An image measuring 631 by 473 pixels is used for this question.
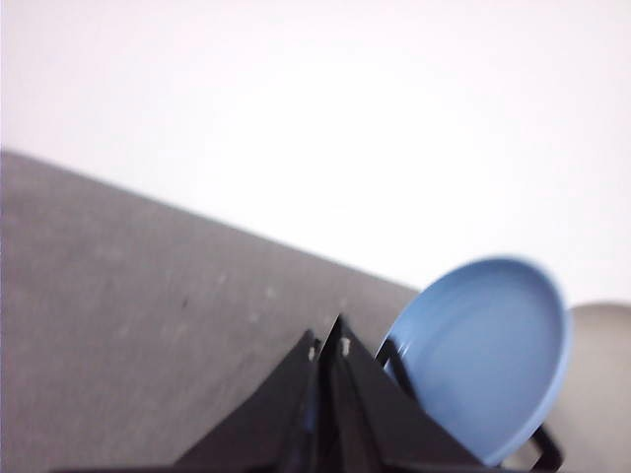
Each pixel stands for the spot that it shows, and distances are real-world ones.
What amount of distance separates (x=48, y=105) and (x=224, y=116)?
25.9cm

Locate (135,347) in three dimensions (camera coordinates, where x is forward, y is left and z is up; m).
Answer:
(0.394, 0.169, -0.098)

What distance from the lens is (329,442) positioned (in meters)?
0.158

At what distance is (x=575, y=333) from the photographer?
18.16 inches

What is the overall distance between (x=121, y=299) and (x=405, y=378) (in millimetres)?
290

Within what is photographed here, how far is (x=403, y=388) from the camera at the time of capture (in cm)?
36.9

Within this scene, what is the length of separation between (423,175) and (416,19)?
0.234m

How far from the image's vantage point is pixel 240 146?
2.329ft

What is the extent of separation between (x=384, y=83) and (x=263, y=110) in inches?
7.43

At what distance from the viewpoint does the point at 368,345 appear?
565mm

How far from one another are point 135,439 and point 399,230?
553 mm

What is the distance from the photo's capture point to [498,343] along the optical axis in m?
0.367

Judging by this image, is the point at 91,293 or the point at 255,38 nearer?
the point at 91,293

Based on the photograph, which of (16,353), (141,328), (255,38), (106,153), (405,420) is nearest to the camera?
(405,420)

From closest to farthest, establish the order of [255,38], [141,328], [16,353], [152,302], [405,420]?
[405,420]
[16,353]
[141,328]
[152,302]
[255,38]

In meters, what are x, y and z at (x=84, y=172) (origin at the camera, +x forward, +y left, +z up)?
(0.713, 0.386, 0.100)

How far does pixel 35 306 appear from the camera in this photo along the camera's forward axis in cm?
39.3

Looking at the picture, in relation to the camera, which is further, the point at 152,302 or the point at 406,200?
the point at 406,200

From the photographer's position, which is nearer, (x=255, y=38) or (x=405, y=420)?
(x=405, y=420)

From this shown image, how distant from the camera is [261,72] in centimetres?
67.1

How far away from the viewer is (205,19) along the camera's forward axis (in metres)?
0.640

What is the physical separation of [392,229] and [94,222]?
0.457m

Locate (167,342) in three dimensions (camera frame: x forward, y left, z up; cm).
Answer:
(41.6, 14.9, -9.9)
